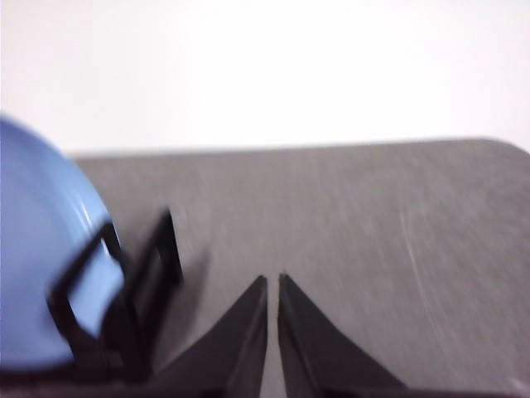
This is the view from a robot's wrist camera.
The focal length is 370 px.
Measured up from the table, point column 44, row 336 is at 0.026 m.
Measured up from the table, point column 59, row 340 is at 0.025 m.
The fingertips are 0.153 m off the table.
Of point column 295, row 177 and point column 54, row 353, point column 54, row 353 is higher.
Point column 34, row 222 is 0.079 m above the table.
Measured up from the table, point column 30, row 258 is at 0.060 m.
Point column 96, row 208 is 0.070 m above the table.
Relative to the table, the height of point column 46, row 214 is 0.079 m.
